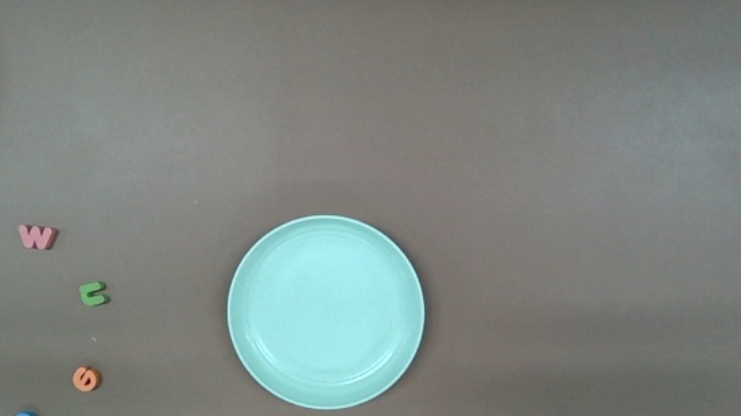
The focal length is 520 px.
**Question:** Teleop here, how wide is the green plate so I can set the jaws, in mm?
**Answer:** About 200 millimetres.

